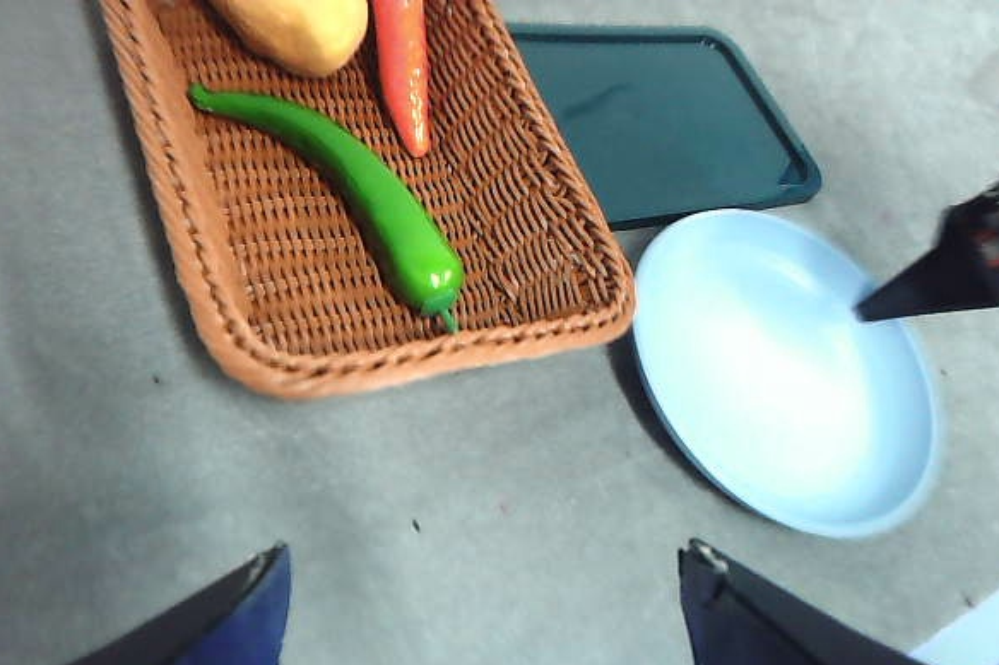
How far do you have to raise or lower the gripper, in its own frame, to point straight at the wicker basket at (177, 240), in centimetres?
Up by 3.0 centimetres.
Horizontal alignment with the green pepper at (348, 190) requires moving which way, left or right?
Left.
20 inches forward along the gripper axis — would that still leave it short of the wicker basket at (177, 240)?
Nope.
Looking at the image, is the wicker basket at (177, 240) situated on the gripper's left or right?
Left.
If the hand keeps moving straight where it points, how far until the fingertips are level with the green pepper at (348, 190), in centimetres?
27.1 centimetres.
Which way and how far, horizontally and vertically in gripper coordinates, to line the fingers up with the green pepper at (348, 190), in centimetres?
Left by 6.7 centimetres, up by 4.0 centimetres.
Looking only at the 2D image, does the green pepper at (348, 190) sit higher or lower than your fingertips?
Higher.
